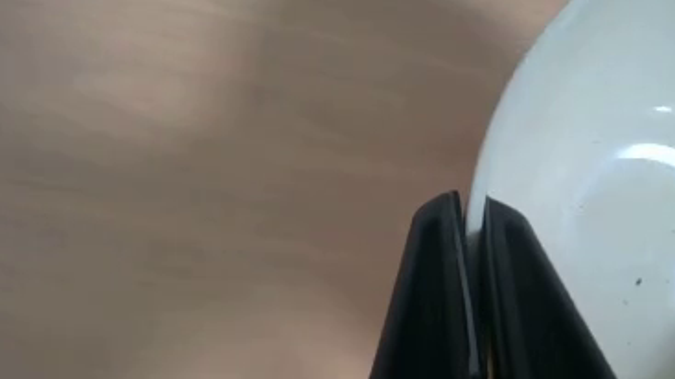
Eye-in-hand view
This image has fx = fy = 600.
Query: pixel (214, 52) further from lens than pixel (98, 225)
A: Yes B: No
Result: A
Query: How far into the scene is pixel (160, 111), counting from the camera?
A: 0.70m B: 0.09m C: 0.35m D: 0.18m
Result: D
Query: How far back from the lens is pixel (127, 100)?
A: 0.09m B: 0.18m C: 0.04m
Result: B
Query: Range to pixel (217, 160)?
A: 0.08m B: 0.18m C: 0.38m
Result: B
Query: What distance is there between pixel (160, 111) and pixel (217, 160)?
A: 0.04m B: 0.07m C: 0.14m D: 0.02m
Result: D
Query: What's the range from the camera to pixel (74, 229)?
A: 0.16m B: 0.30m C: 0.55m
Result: A
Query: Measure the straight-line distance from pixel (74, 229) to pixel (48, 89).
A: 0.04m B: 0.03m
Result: A
